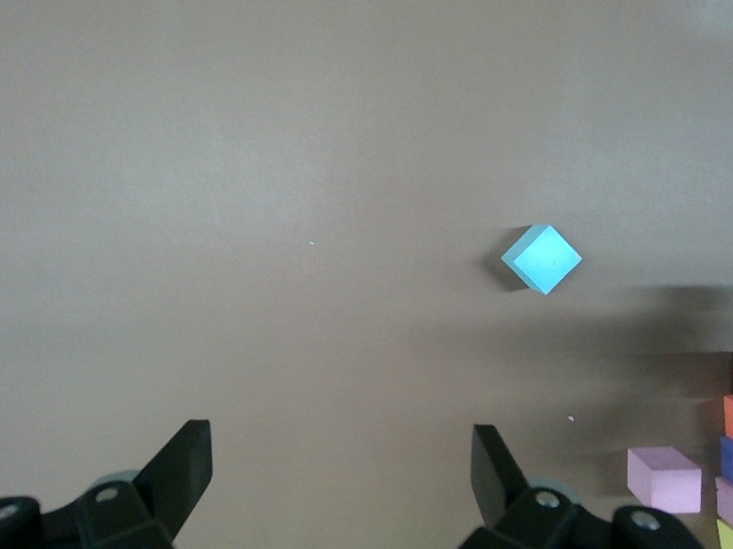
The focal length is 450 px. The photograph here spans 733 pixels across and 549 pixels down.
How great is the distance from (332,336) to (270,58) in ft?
1.219

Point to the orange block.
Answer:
(727,414)

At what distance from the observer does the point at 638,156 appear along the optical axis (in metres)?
0.572

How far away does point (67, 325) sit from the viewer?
613 mm

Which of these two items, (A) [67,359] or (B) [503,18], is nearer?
(B) [503,18]

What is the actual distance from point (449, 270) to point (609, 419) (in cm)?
31.1

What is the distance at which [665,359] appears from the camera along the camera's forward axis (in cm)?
60.6

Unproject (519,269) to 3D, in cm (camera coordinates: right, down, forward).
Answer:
(18.1, -1.2, 53.9)

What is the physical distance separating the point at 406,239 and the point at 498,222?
4.90 inches

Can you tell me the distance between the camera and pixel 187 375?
62.0 centimetres

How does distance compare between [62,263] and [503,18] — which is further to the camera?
[62,263]

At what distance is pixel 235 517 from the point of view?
0.647 m

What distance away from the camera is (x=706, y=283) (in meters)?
0.592

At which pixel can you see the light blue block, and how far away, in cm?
[541, 259], 53.3 cm

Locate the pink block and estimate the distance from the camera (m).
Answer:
(664,478), 0.566 m

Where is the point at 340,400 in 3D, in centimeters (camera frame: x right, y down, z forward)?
(-4.1, 17.0, 62.2)

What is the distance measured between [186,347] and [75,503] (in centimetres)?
54.5

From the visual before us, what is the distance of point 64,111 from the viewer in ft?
1.891

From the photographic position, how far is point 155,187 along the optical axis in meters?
0.587
